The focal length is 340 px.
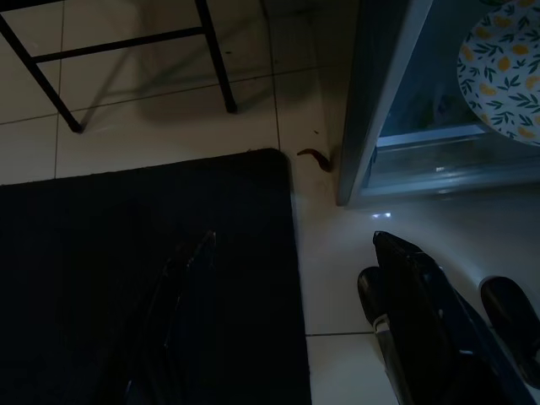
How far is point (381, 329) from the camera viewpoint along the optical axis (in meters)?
0.521

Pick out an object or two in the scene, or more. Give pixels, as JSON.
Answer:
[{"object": "black mat", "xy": [143, 278]}]

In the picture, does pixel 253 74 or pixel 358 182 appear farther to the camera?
pixel 253 74

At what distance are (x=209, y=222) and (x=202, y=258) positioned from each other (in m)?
0.599

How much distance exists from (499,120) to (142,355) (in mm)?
349

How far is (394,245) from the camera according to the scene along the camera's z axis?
0.303ft

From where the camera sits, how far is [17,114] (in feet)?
2.725

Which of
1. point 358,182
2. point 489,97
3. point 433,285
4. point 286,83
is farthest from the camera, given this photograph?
point 286,83

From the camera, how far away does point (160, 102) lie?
0.802m

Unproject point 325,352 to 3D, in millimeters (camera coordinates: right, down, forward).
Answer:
(91, 259, 592)

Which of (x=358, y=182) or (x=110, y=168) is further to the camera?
(x=110, y=168)

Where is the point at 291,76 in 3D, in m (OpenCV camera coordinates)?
(0.042, -0.293, 0.772)

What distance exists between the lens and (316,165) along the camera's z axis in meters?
0.694

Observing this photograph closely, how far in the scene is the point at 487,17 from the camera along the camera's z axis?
11.79 inches

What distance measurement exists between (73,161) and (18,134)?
0.178 metres

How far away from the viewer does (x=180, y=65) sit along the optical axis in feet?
2.684

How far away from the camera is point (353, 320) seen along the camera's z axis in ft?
1.949

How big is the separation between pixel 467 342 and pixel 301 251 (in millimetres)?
587
